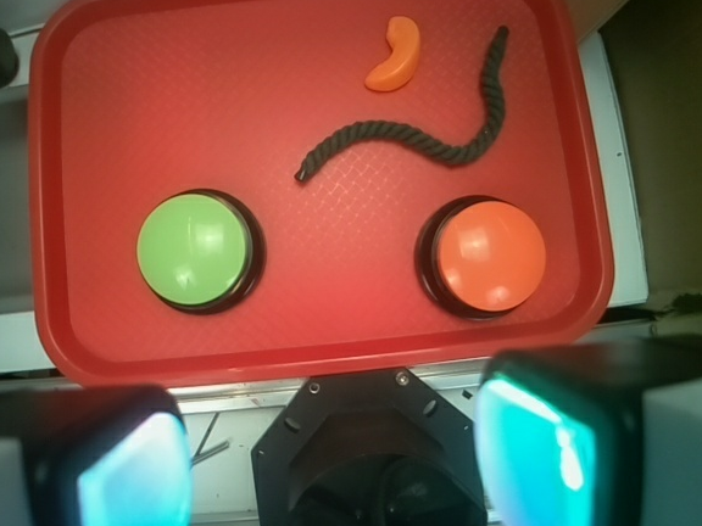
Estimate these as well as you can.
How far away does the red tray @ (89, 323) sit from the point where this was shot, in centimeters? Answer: 29 cm
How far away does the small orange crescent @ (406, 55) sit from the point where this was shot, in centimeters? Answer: 30 cm
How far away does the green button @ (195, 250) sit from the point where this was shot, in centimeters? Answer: 26 cm
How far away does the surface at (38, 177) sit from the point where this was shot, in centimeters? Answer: 29 cm
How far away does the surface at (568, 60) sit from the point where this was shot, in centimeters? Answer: 31 cm
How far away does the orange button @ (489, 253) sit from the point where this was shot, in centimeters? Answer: 27 cm
